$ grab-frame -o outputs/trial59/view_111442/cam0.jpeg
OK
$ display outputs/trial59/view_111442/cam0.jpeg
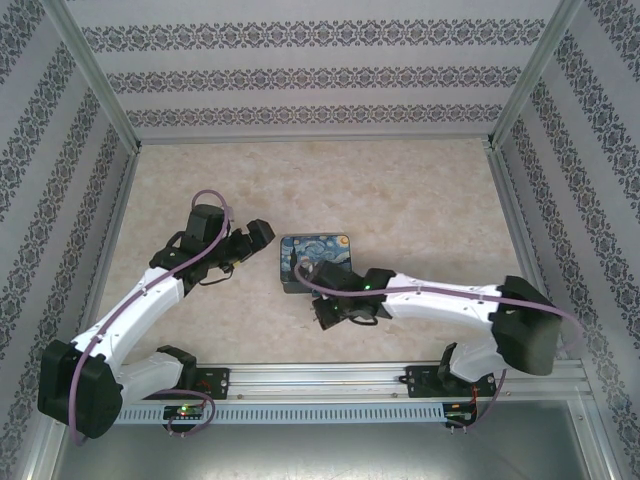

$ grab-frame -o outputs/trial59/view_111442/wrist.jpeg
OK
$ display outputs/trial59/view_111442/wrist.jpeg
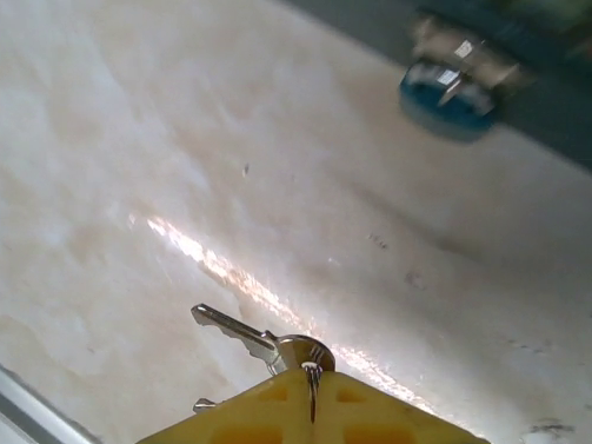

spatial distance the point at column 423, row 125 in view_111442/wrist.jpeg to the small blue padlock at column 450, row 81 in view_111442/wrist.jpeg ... 0.016 m
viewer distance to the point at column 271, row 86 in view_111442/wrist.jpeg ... 0.152 m
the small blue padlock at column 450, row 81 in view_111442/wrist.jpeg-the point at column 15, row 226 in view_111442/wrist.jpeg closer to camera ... the small blue padlock at column 450, row 81 in view_111442/wrist.jpeg
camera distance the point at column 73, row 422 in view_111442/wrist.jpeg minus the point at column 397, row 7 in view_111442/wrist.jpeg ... 0.045 m
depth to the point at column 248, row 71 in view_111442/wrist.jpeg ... 0.153 m
